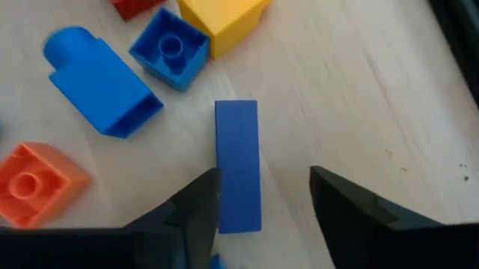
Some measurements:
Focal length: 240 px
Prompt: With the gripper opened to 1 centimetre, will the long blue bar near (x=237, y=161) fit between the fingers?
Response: no

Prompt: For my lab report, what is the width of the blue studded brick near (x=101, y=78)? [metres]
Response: I'd put it at 0.03 metres.

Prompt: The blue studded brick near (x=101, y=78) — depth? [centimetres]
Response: That's 12 centimetres.

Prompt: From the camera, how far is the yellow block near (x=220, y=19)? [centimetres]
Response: It's about 13 centimetres away.

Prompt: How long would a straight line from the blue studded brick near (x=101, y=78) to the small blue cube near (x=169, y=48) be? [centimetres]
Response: It's about 4 centimetres.

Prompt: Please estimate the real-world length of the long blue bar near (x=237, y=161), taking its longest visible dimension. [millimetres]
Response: Around 73 millimetres, longest side.

